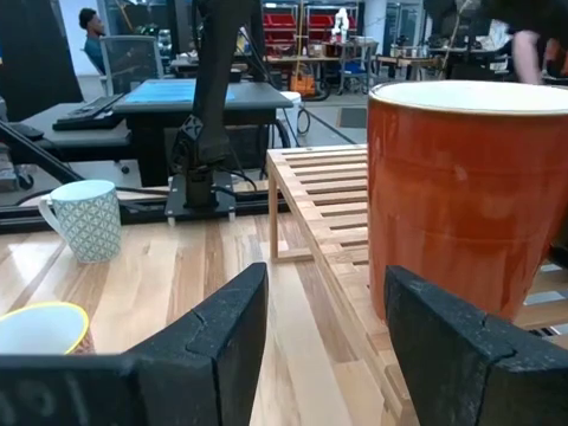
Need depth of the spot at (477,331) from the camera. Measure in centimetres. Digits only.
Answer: 6.5
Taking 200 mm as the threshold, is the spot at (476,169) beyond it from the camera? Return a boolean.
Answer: false
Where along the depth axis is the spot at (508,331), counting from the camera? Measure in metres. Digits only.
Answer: 0.065
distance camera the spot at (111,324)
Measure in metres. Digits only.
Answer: 0.480
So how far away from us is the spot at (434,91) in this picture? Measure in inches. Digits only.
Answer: 7.2
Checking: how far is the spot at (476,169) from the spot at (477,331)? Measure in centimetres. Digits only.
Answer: 10.2
